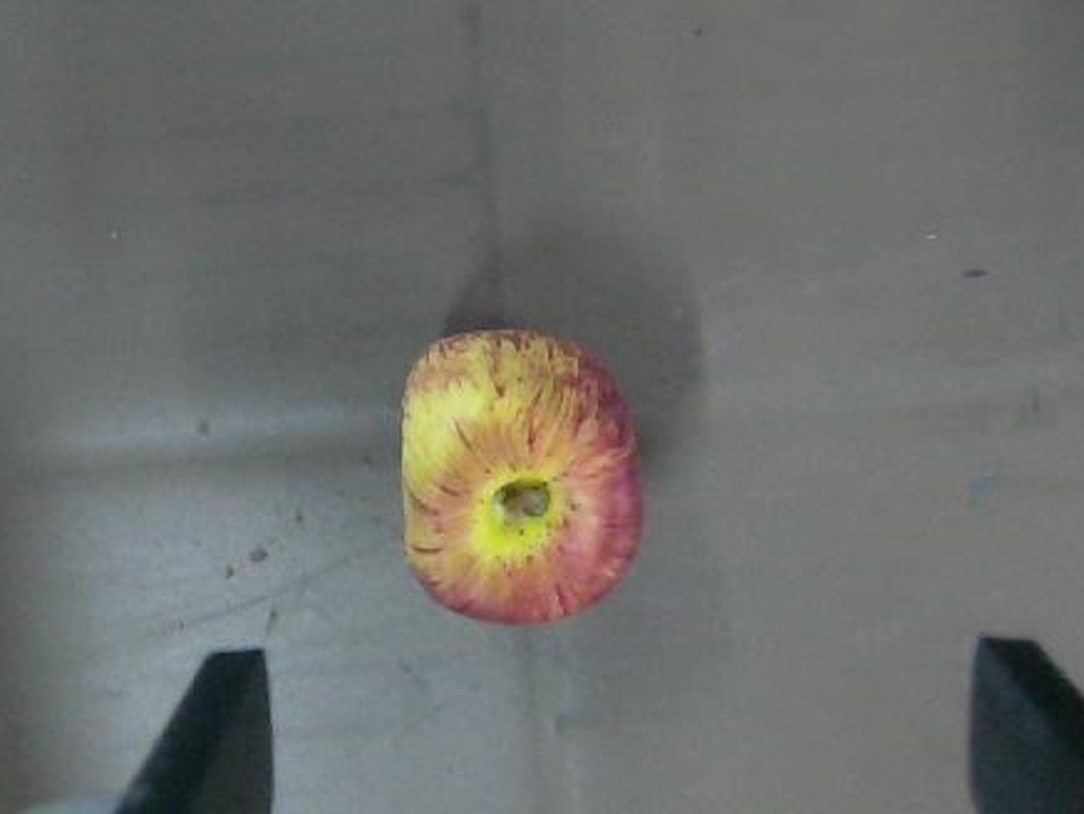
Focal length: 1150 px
estimated width of the yellow-streaked apple seen at [519, 457]:
0.053 m.
the yellow-streaked apple seen at [519, 457] depth value:
0.254 m.
